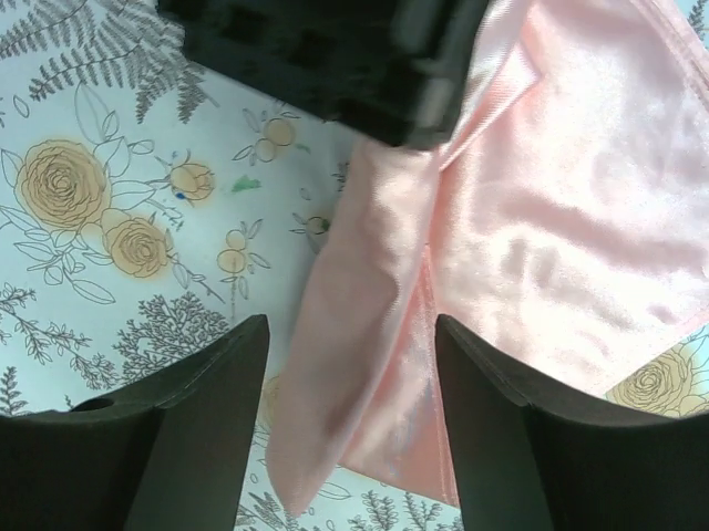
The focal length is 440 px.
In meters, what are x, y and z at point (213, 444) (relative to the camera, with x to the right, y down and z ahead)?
(-0.032, 0.039, 0.097)

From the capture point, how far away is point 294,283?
0.20 meters

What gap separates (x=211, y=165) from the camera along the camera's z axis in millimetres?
190

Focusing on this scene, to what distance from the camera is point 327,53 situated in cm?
8.4

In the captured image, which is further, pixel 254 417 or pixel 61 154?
pixel 61 154

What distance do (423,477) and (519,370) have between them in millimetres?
149

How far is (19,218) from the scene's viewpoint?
7.62 inches

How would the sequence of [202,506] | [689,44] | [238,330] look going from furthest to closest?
[689,44]
[238,330]
[202,506]

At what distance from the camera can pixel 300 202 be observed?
0.19 m

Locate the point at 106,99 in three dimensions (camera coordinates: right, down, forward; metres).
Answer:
(-0.106, -0.074, 0.184)

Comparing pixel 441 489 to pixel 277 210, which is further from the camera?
pixel 441 489

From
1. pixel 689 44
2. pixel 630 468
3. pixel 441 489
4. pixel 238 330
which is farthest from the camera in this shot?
pixel 441 489

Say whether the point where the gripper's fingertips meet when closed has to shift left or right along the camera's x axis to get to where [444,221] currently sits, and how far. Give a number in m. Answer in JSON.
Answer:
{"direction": "right", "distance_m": 0.042}

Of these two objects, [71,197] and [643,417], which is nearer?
[643,417]

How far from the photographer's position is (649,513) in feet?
0.16

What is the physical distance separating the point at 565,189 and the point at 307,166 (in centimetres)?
11.5

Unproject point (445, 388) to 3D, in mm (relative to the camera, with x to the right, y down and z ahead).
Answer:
(29, 38, 138)

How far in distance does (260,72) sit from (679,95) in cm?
18.8

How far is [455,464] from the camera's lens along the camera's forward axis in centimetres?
12.5

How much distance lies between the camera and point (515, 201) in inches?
7.65

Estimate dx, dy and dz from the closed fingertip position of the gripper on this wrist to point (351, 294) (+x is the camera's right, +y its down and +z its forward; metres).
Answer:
(0.000, -0.009, 0.035)

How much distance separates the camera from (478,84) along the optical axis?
6.83 inches

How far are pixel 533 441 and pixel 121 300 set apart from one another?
190mm

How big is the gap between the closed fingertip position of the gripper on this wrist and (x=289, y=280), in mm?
60

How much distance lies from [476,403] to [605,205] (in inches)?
5.45

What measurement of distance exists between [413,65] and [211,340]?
0.16m

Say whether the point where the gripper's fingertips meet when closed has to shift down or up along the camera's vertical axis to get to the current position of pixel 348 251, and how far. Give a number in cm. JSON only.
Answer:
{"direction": "up", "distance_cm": 2.7}
